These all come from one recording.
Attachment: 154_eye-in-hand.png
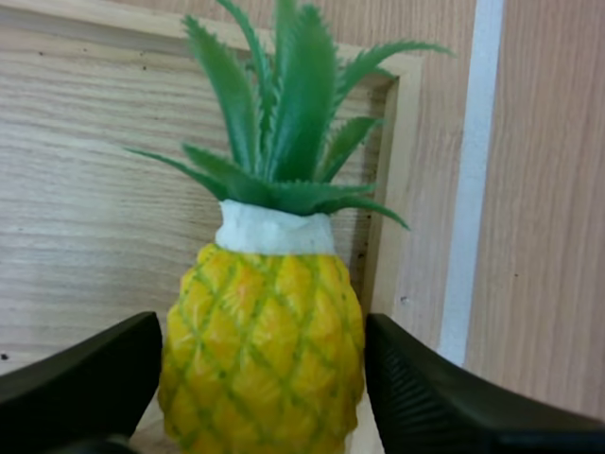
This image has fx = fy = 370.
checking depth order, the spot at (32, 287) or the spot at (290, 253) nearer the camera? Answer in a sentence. Of the two, the spot at (32, 287) and the spot at (290, 253), the one nearest the camera is the spot at (290, 253).
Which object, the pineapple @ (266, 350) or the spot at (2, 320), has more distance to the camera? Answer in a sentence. Comparing the pineapple @ (266, 350) with the spot at (2, 320), the object at greater depth is the spot at (2, 320).
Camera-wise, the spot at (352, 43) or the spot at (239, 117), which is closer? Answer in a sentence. Of the spot at (352, 43) and the spot at (239, 117), the lower depth value goes to the spot at (239, 117).
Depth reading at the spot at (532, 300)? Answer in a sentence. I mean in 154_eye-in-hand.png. The distance from the camera to the spot at (532, 300) is 15.6 centimetres.
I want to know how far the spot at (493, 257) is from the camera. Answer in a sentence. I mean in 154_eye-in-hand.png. The spot at (493, 257) sits 15.4 centimetres from the camera.
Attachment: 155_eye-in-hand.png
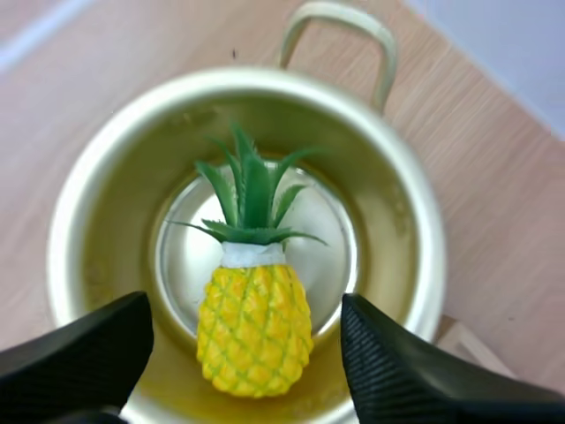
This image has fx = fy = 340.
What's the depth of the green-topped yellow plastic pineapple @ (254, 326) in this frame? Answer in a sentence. The green-topped yellow plastic pineapple @ (254, 326) sits 15.3 centimetres from the camera.
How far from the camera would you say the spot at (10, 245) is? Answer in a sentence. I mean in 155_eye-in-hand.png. The camera sees the spot at (10, 245) at a depth of 20.8 centimetres.
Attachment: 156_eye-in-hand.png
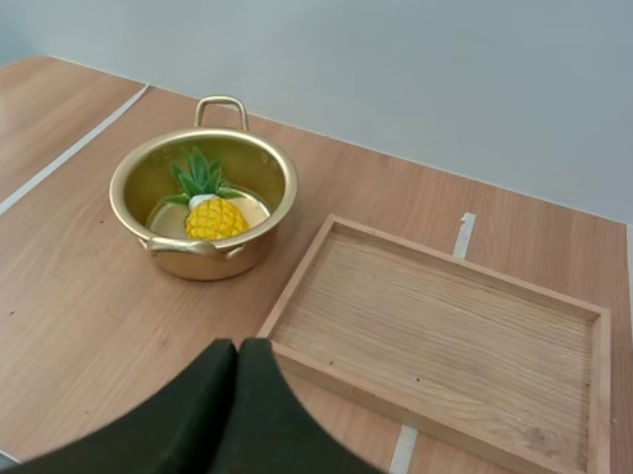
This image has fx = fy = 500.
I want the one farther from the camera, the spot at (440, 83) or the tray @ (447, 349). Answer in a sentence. Between the tray @ (447, 349) and the spot at (440, 83), the one that lies farther from the camera is the spot at (440, 83).
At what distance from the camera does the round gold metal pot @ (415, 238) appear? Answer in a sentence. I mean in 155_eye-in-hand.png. The round gold metal pot @ (415, 238) sits 14.5 centimetres from the camera.
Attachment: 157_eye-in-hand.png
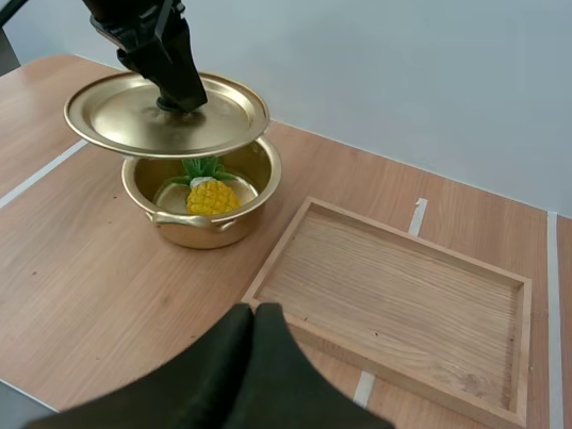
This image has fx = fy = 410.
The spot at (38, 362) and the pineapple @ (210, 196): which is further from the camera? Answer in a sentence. Of the spot at (38, 362) and the pineapple @ (210, 196), the more distant from the viewpoint is the pineapple @ (210, 196).
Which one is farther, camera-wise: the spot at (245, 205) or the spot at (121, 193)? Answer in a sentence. Between the spot at (245, 205) and the spot at (121, 193), the greater distance from the camera belongs to the spot at (121, 193).
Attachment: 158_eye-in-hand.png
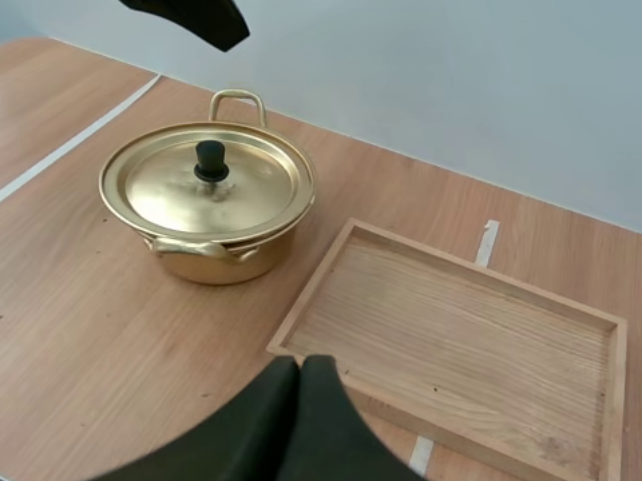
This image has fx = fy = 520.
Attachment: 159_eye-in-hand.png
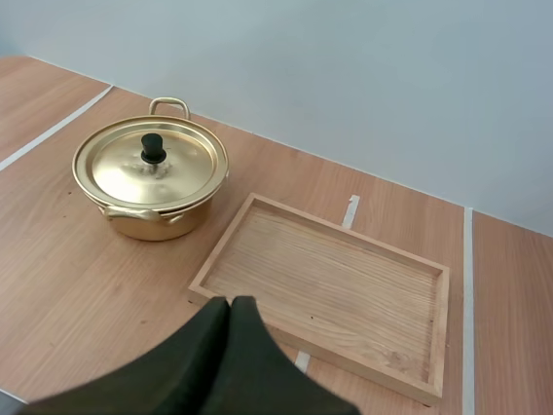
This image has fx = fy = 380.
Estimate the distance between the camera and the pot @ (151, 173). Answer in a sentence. Seen from the camera, the pot @ (151, 173) lies at a depth of 41.2 centimetres.
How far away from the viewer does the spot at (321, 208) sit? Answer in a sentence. The camera is separated from the spot at (321, 208) by 51.7 centimetres.
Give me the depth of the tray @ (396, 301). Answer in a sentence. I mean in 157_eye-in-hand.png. The tray @ (396, 301) sits 41.3 centimetres from the camera.
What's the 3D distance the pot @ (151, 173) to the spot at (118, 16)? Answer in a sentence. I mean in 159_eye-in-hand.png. In the real scene, the pot @ (151, 173) and the spot at (118, 16) are separated by 29.9 centimetres, point to point.
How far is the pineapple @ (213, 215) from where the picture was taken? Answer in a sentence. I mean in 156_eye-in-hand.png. The camera is separated from the pineapple @ (213, 215) by 42.9 centimetres.
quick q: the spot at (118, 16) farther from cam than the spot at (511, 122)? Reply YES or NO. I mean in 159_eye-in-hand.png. YES
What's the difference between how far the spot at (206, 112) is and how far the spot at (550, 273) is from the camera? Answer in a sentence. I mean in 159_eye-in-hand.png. The camera's distance to the spot at (206, 112) is greater than its distance to the spot at (550, 273) by 12.3 centimetres.
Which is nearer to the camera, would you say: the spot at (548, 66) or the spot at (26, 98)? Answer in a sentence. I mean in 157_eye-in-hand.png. Between the spot at (548, 66) and the spot at (26, 98), the one closer to the camera is the spot at (548, 66).
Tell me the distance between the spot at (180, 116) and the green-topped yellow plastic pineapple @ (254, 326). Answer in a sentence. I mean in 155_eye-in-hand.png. The estimated distance from the green-topped yellow plastic pineapple @ (254, 326) to the spot at (180, 116) is 10.2 centimetres.
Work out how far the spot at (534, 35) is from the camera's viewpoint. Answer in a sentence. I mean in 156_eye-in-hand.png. The camera sees the spot at (534, 35) at a depth of 44.6 centimetres.
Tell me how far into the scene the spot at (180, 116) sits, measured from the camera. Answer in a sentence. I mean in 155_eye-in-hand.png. The distance from the camera to the spot at (180, 116) is 15.8 centimetres.
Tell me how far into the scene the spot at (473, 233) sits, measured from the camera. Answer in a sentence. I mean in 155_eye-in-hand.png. In camera coordinates, the spot at (473, 233) has a depth of 21.9 centimetres.
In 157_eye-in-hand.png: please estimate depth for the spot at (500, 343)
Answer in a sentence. In camera coordinates, the spot at (500, 343) has a depth of 38.7 centimetres.
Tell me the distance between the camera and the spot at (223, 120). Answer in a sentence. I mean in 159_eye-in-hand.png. The estimated depth of the spot at (223, 120) from the camera is 61.6 centimetres.
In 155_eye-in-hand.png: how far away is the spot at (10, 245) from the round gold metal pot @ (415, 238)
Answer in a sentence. The distance separating the round gold metal pot @ (415, 238) and the spot at (10, 245) is roughly 23.3 centimetres.
